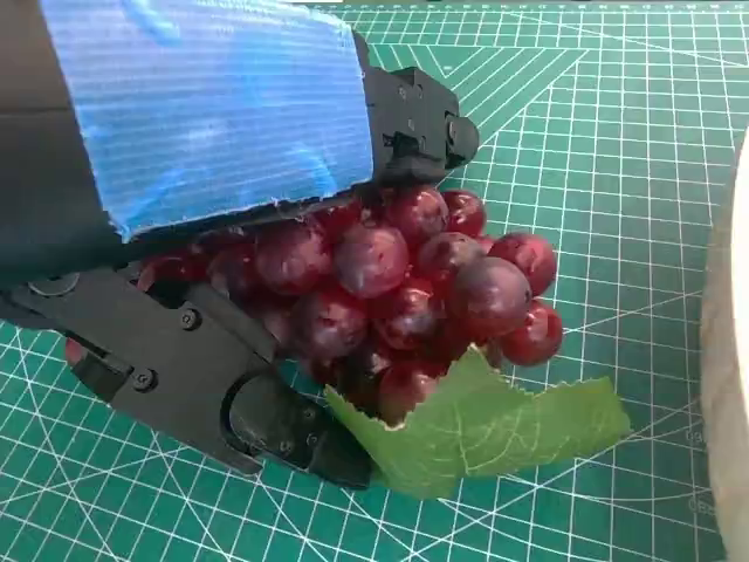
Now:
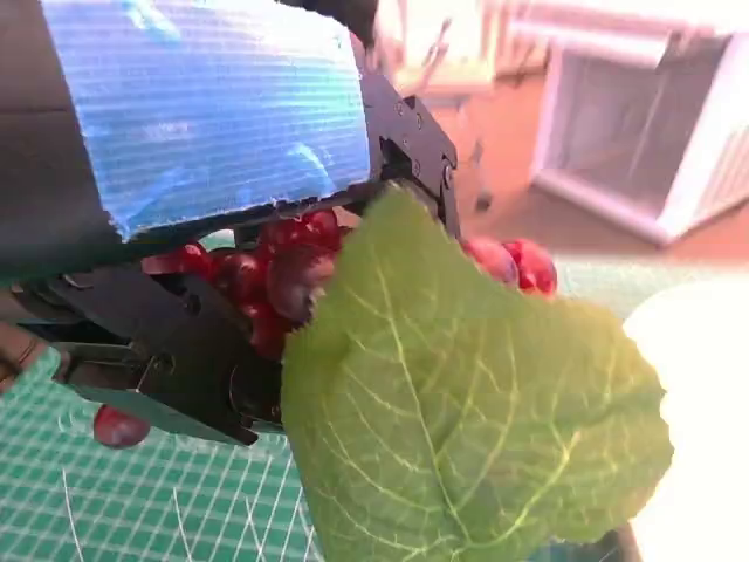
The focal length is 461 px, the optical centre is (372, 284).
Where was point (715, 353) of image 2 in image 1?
out of view
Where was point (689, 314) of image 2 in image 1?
out of view
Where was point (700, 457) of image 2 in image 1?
out of view
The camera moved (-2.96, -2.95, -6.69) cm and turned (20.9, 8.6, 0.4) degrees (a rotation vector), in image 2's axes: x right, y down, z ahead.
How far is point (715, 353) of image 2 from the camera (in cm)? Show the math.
In image 1: out of view, so can't triangulate
Estimated depth: about 25.3 cm
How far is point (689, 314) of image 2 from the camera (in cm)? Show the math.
In image 1: out of view, so can't triangulate
Estimated depth: about 24.9 cm
